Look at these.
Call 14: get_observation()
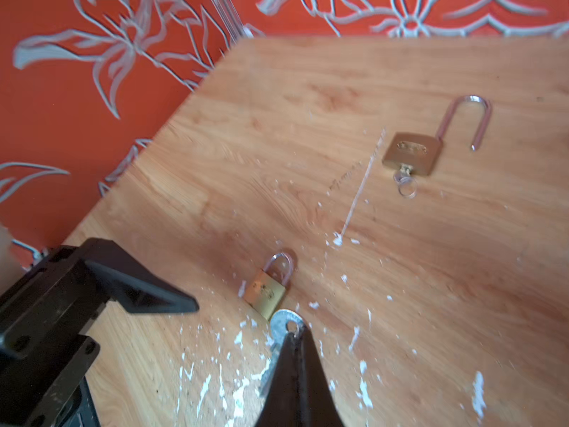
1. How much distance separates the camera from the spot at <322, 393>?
roughly 6 cm
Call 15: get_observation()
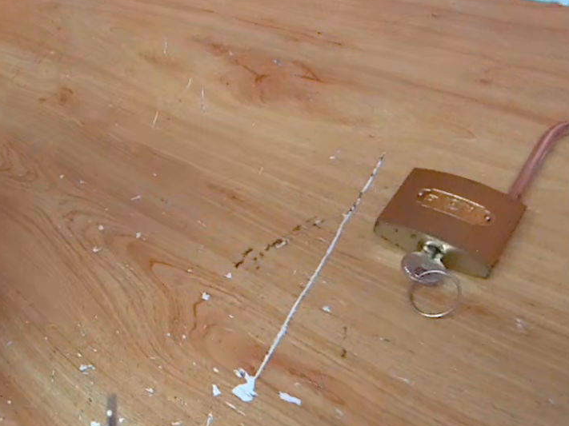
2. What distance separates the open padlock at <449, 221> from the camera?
roughly 32 cm
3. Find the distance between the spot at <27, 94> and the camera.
roughly 44 cm
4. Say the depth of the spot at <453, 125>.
roughly 39 cm
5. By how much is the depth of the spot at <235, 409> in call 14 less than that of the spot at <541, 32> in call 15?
19 cm
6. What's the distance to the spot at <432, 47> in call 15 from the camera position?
roughly 45 cm
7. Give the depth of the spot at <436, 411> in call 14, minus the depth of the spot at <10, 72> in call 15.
-27 cm
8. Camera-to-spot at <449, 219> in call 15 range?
roughly 32 cm
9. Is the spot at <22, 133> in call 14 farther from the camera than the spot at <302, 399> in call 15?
yes
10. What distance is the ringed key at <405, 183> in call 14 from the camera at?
roughly 29 cm
